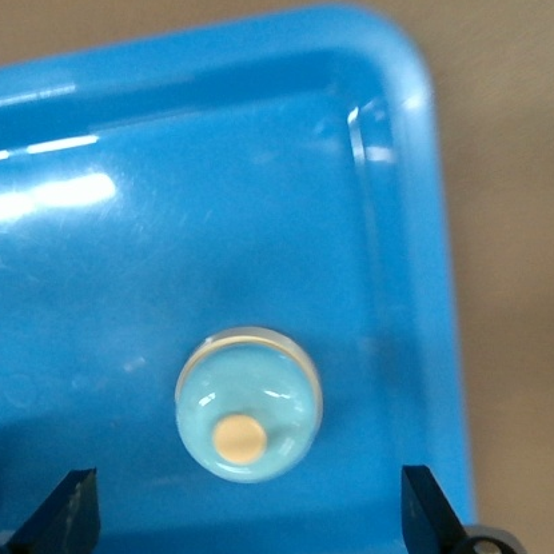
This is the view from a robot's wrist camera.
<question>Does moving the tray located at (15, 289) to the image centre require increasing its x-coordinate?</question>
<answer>Yes.</answer>
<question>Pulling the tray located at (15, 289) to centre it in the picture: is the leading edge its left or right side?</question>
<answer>Right.</answer>
